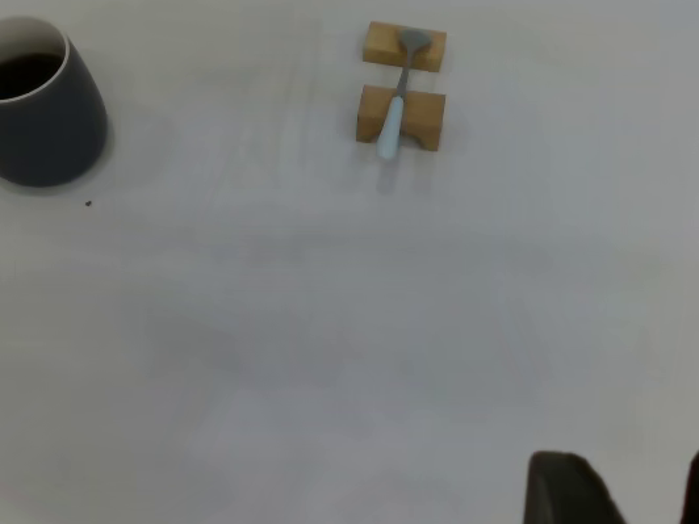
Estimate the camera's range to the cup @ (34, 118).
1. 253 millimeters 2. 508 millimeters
2.
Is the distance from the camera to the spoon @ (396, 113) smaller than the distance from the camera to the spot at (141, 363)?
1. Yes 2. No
2.
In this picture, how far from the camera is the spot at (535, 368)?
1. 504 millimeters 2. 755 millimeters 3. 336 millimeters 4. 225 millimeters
1.
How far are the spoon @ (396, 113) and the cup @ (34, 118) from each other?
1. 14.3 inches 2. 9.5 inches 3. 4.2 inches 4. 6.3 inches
2.
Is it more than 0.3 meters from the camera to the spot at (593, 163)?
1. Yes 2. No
1.
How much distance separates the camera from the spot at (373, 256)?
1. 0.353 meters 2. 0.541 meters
2.
